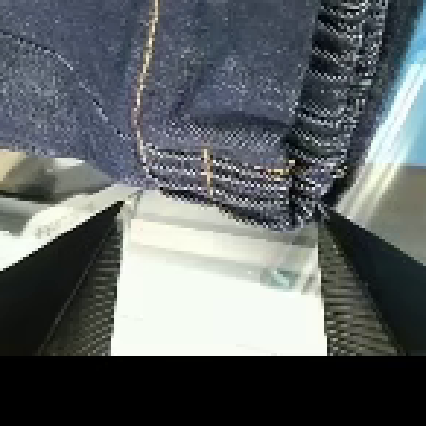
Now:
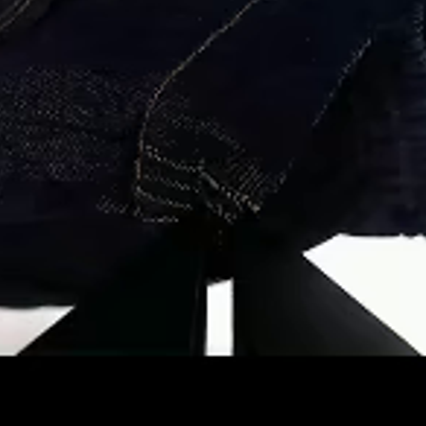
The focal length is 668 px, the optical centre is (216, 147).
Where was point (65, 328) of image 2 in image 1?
on the gripper
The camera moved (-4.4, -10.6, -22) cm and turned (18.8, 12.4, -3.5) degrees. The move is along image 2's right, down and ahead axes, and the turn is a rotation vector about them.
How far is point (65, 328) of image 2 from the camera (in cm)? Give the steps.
In image 1: it moves with the camera, so can't triangulate
Estimated depth ≈ 14.9 cm
